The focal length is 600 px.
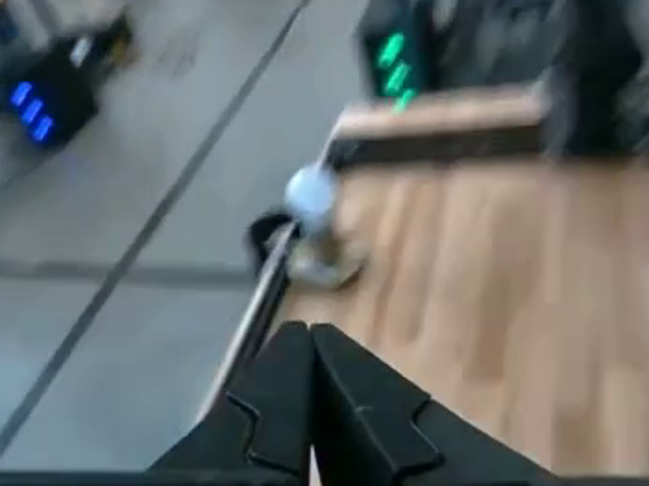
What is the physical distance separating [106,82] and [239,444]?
4688mm

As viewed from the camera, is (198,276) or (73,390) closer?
(73,390)

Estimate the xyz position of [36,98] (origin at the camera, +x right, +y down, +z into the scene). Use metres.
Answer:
(-1.797, -0.900, 3.564)

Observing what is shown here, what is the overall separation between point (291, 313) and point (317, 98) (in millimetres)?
2615

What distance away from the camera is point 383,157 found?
942 mm

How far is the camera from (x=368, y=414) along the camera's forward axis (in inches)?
2.87

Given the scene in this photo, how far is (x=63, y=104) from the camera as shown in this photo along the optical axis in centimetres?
367.9

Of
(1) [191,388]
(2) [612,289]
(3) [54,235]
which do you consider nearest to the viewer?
(2) [612,289]

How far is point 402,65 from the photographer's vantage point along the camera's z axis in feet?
6.885

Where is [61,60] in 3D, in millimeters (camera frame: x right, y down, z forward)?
(-1647, -1149, 3608)

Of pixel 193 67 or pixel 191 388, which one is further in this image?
pixel 193 67

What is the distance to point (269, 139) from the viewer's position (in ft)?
10.033

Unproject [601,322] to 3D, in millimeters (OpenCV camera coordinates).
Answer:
(271, 79, 620)

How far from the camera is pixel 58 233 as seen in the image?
294.6cm

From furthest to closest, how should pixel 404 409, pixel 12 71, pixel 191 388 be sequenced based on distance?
pixel 12 71 → pixel 191 388 → pixel 404 409

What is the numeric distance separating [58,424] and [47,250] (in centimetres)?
113.4

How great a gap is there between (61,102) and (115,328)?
6.644 ft

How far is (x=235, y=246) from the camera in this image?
2.480 m

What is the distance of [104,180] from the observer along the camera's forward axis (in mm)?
3238

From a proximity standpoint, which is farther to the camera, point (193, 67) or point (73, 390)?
point (193, 67)

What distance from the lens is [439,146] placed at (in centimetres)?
92.3

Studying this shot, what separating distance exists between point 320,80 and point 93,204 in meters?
1.420

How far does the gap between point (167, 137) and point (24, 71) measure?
1.018 meters
